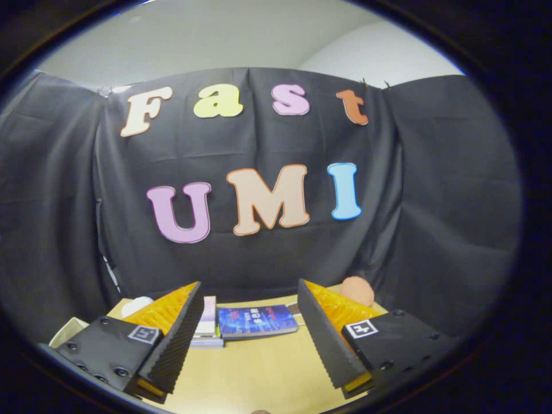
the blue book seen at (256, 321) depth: 519 millimetres.
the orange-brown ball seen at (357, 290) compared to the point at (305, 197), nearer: The orange-brown ball seen at (357, 290).
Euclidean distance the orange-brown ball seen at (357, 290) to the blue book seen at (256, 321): 400 millimetres.
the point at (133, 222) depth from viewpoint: 719 millimetres.
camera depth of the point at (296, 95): 762 millimetres.
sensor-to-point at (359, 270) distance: 914 millimetres.
